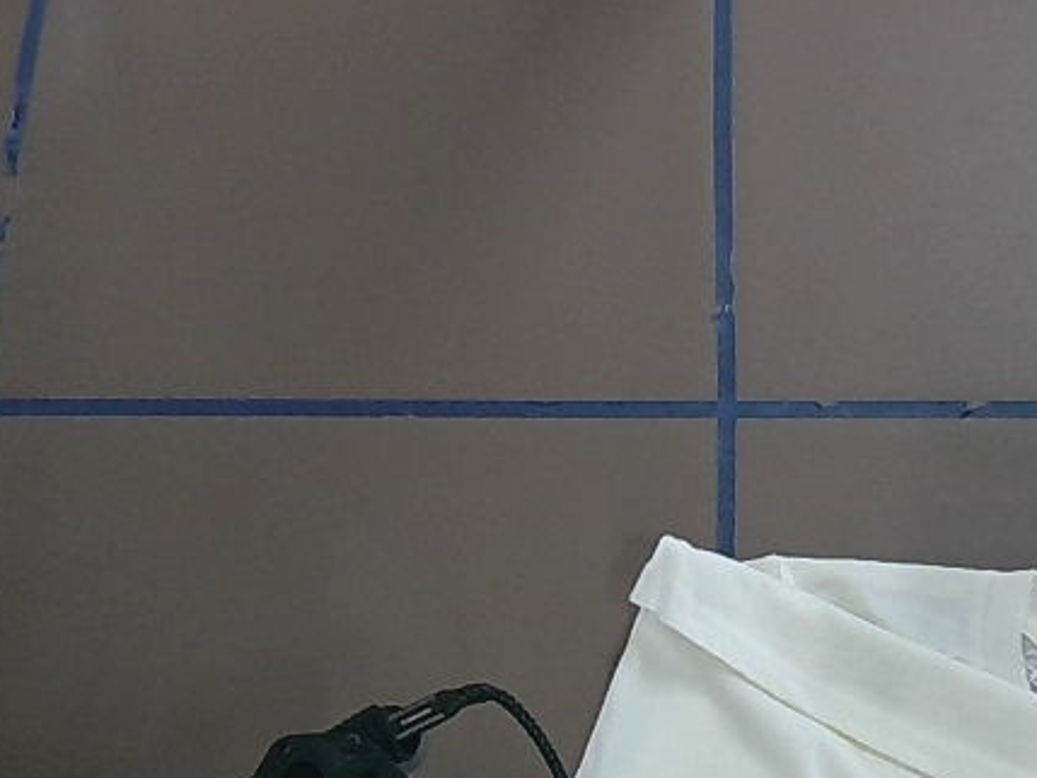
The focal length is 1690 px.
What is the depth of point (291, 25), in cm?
98.2
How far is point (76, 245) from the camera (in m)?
0.934
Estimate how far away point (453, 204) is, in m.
0.941
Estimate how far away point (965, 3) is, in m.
0.991
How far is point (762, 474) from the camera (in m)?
0.888
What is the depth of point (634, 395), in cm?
90.1
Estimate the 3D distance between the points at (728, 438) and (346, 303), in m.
0.226
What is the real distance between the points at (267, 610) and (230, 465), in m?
0.086
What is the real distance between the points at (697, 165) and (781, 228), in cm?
6.3
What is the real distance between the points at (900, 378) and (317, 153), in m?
0.356
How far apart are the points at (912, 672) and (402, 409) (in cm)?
30.7
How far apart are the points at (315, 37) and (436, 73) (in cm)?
7.4
